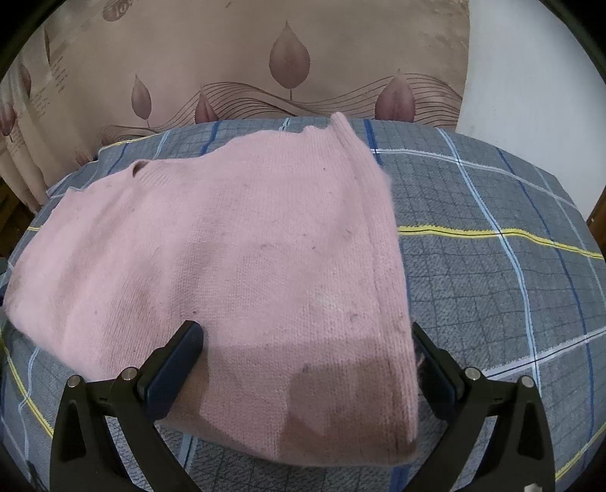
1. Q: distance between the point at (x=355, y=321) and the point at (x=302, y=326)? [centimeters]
2.2 centimeters
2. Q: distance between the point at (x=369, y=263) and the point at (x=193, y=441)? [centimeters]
12.8 centimeters
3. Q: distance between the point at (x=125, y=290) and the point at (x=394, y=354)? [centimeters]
14.8 centimeters
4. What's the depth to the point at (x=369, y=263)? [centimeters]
10.9 centimeters
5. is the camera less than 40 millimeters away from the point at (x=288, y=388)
Nope
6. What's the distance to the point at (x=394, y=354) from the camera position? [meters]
0.085 meters
